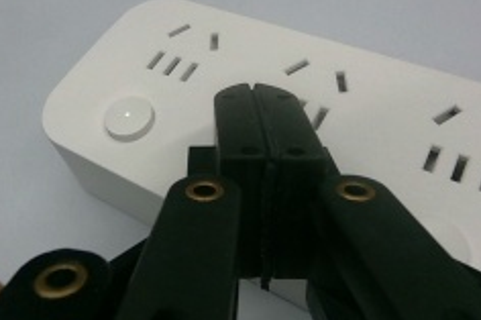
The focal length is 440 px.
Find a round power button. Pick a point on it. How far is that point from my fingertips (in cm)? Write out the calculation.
Where the fingertips would meet: at (259, 151), depth ~ 11.2 cm
Round power button: at (127, 117), depth ~ 13.0 cm
Ahead = object depth - fingertip depth = 13.0 - 11.2 = 1.8 cm
Right of the fingertips ~ -3.7 cm
Down from the fingertips ~ -1.0 cm
Distance = sqrt(ahead**2 + right**2 + down**2) = sqrt(1.8**2 + (-3.7)**2 + (-1.0)**2) = 4.2 cm
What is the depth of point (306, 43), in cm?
13.8
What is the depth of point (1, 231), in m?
0.152
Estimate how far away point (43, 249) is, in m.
0.146
